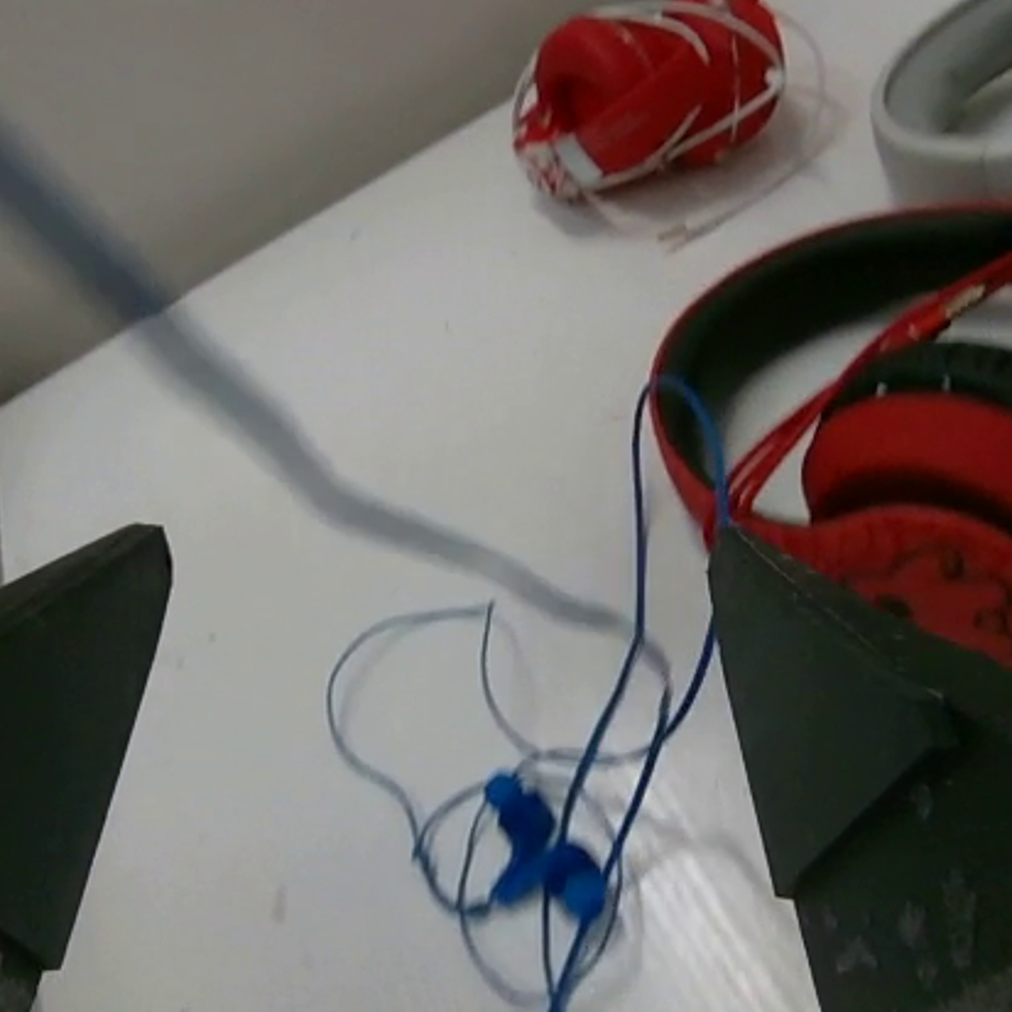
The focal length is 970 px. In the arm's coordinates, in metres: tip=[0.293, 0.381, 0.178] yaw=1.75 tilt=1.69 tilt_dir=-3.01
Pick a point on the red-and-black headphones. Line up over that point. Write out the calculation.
Red-and-black headphones: pixel (1005, 496)
Spot straight below the gripper: (660, 930)
Error right in the picture ≈ 0.105 m
Error up in the picture ≈ 0.054 m
Picture right, in the arm's axes = (cos(yaw), sin(yaw)) = (cos(1.75), sin(1.75)) = (-0.178, 0.984)
Picture up, in the arm's axes = (-sin(yaw), cos(yaw)) = (-0.984, -0.178)
Move = error right × picture right + error up × picture up = 0.105 × (-0.178, 0.984) + 0.054 × (-0.984, -0.178) = (-0.072, 0.094) m
Goal = tip + move = (0.293, 0.381) + (-0.072, 0.094) = (0.221, 0.475) m
Distance to move = √((-0.072)² + 0.094²) = 0.118 m
Lined up before the move (within 0.02 m)? 0.118 ≥ 0.02, so no
